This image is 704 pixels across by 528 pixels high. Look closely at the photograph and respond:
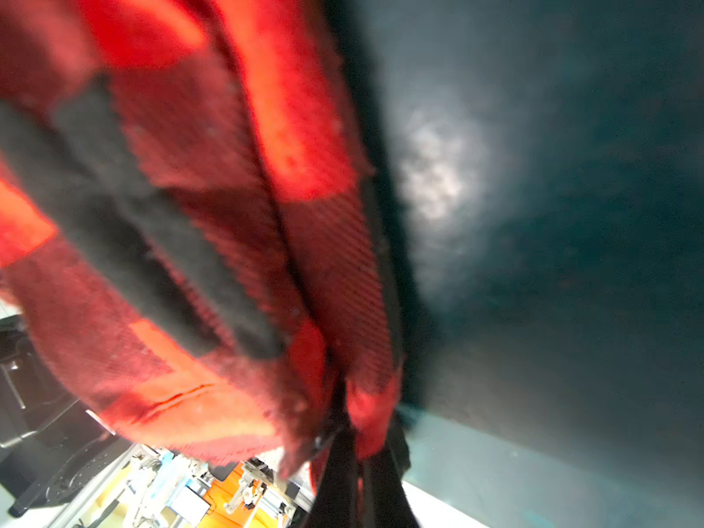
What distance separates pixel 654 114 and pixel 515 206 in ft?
0.049

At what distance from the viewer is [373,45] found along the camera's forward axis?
0.119 feet

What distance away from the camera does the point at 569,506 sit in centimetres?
8.6

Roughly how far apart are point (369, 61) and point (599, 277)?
40mm

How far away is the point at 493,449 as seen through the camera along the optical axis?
0.282 ft

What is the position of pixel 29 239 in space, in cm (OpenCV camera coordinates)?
(-8.1, -0.6, 7.4)

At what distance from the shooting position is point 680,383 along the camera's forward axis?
0.142 ft

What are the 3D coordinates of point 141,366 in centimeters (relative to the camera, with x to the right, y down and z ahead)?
(-6.2, 2.8, 8.8)

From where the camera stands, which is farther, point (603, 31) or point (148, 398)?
point (148, 398)

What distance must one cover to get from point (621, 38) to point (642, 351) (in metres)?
0.040

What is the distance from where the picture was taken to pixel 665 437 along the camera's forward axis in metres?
0.051

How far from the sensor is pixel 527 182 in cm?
3.7

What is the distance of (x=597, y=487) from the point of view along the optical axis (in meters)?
0.072

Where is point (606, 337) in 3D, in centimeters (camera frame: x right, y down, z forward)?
(3.8, 1.0, 4.5)

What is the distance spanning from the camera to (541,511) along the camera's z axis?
9.7 centimetres

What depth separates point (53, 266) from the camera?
0.078 meters

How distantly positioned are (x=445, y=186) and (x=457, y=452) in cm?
9.3

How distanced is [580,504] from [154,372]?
12.4cm

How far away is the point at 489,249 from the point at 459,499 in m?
0.136

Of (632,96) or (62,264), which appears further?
(62,264)

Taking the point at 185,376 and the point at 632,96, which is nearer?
the point at 632,96
